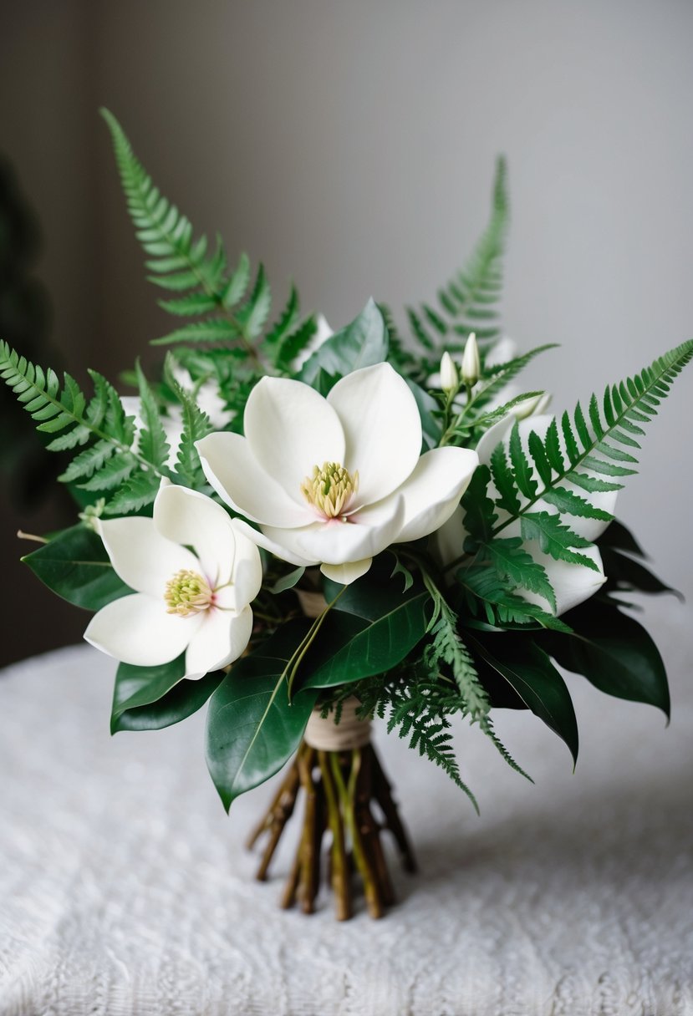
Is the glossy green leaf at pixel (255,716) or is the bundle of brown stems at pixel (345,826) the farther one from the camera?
The bundle of brown stems
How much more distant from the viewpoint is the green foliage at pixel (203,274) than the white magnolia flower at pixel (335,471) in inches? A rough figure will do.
4 inches
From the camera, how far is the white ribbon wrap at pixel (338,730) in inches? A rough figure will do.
29 inches
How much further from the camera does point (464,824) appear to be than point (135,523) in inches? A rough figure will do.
7 inches
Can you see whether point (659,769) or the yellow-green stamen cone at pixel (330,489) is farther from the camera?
Point (659,769)
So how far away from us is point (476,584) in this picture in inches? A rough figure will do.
25 inches
